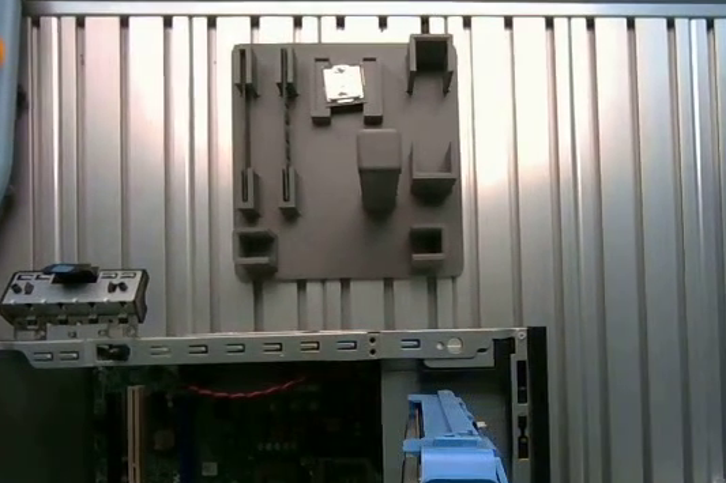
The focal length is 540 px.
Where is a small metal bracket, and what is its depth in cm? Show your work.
Position in the image: (64, 301)
Opposite edges: (0, 302), (145, 302)
Apparent span = 145 - 0 = 145 px
True span ≈ 9.2 cm
Distance from the camera = focal length * true span / apparent span = 540 * 9.2 / 145 = 34.3 cm
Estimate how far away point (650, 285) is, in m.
0.51
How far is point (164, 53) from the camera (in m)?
0.50
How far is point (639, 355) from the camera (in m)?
0.51
